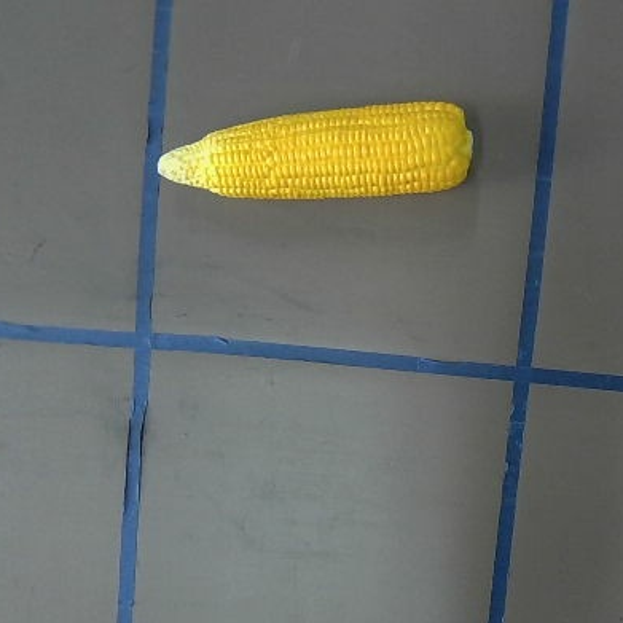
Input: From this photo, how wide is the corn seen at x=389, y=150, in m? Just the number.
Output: 0.047
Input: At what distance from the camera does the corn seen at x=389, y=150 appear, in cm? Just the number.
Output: 40.7
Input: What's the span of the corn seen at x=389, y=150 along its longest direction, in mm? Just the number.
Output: 182
